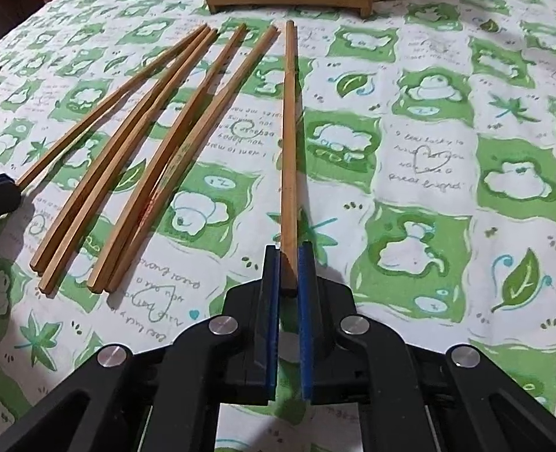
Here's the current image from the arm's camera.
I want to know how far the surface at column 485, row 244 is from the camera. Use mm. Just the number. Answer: 123
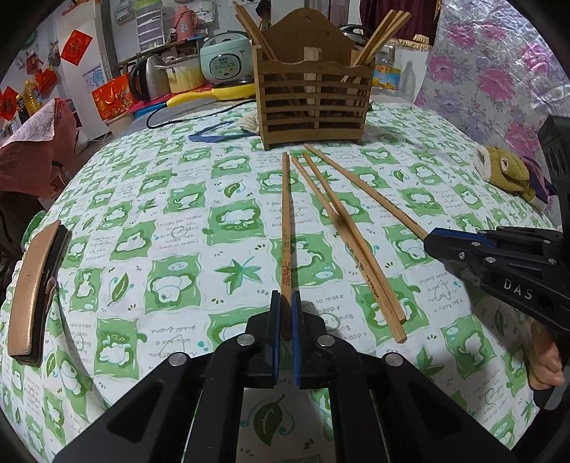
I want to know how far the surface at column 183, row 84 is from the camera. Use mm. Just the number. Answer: 640
